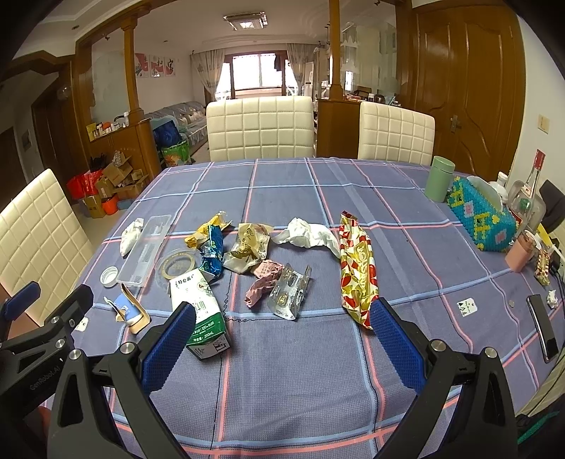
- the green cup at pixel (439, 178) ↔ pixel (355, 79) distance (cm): 230.9
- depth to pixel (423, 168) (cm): 66.0
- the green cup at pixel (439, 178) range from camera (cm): 43.4
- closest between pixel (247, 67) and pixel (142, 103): pixel (142, 103)
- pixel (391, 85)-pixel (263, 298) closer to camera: pixel (263, 298)
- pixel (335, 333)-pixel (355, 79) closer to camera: pixel (335, 333)
